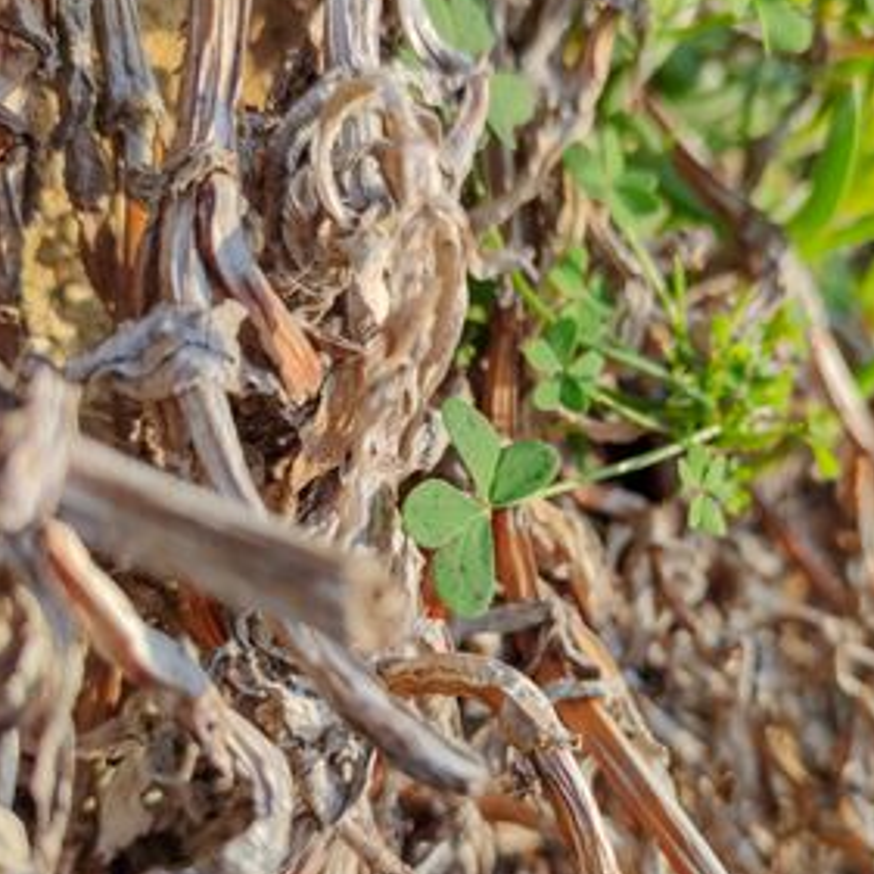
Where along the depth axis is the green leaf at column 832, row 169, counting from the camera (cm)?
35.8cm
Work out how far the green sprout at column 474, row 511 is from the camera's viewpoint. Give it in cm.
29.3cm
